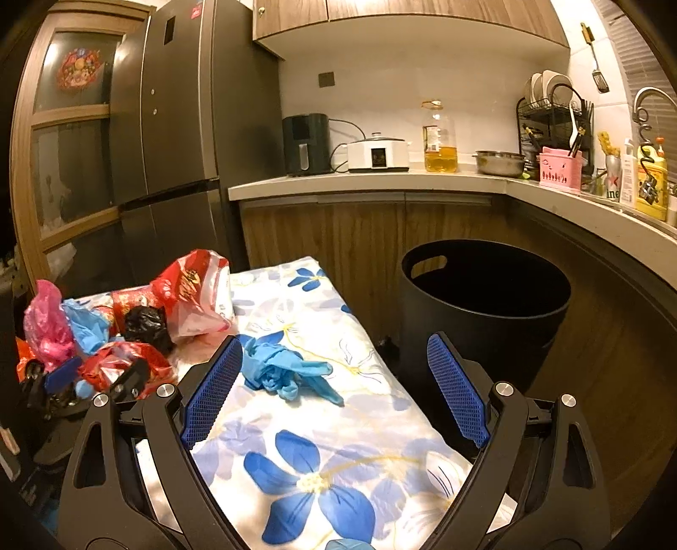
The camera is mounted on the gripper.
- Give the range difference of the black bin located at (486, 296) relative to the blue gloves located at (279, 368). Answer in a sentence.
- Subtracting the depth of the blue gloves located at (279, 368) from that of the black bin located at (486, 296) gives 16.0 cm.
- How much more distant from the viewpoint is the counter located at (380, 180) than the surface at (164, 356)? Answer in a sentence.
- The additional distance from the camera to the counter located at (380, 180), beyond the surface at (164, 356), is 51.4 cm.
- How far away does the dark fridge located at (178, 127) sit from the point where this was shot? Answer in a sentence.
- The dark fridge located at (178, 127) has a depth from the camera of 70.6 cm.
- If you measured straight from the surface at (164, 356) to the dark fridge located at (178, 127) with a ruler, what would you get? Answer in a sentence.
- The distance from the surface at (164, 356) to the dark fridge located at (178, 127) is 85.3 cm.
- distance camera the surface at (408, 341)
Answer in a sentence.
- The range from the camera to the surface at (408, 341) is 28.1 cm.
